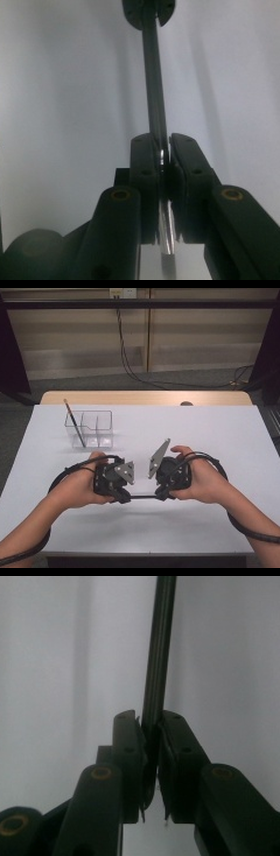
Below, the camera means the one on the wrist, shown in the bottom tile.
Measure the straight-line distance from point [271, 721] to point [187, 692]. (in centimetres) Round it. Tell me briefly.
From point [271, 721] to point [187, 692] it is 5 centimetres.
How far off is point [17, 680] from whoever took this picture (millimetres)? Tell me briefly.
Seen from the camera, point [17, 680] lies at a depth of 151 millimetres.
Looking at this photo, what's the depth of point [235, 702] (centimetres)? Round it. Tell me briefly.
Point [235, 702] appears at a camera distance of 16 centimetres.
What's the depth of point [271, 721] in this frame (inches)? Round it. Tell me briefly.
The distance from the camera to point [271, 721] is 6 inches.
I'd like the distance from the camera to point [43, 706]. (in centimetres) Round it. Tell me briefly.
The distance between the lens and point [43, 706] is 15 centimetres.
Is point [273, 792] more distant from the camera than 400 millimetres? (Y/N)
N
